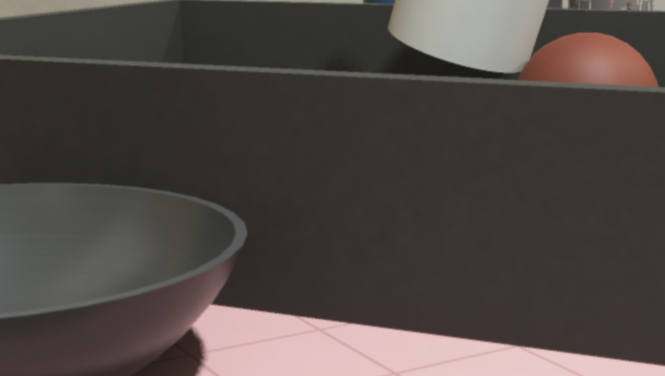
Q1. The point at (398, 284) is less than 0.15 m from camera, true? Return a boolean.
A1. False

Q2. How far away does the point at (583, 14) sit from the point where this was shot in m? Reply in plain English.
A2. Maybe 0.604 m.

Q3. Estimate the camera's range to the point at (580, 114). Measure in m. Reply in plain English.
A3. It's about 0.321 m away.

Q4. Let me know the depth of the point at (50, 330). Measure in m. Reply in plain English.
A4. Roughly 0.258 m.

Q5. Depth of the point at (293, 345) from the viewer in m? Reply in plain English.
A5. 0.344 m from the camera.

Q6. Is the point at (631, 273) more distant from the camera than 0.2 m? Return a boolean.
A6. True

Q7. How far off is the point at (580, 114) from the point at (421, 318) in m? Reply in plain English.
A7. ~0.077 m

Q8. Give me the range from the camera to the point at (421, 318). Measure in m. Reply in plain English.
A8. About 0.353 m.

